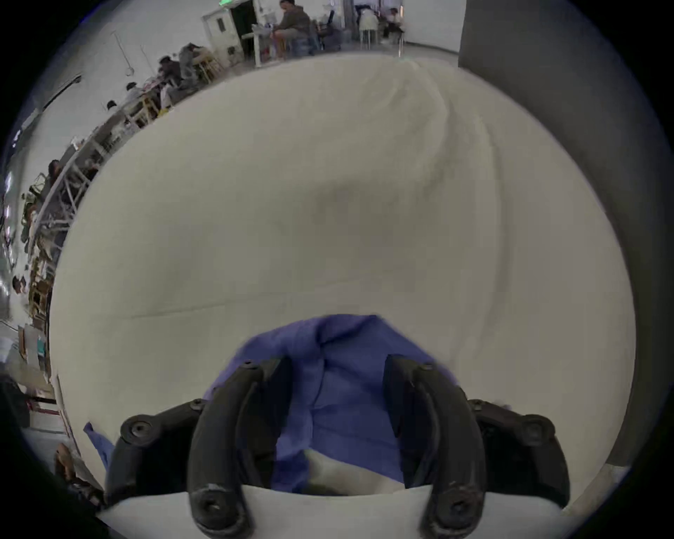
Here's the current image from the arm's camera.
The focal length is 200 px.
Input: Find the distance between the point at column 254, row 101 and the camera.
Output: 33.2cm
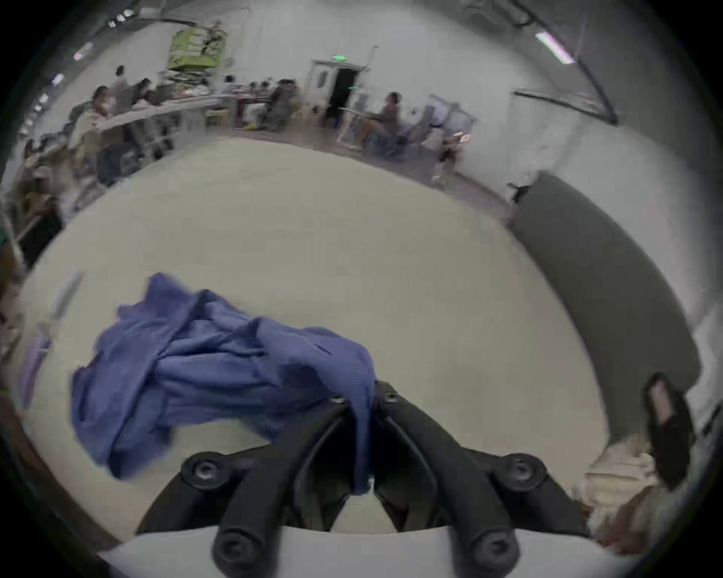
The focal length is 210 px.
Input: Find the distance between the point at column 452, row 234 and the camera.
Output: 70.2cm
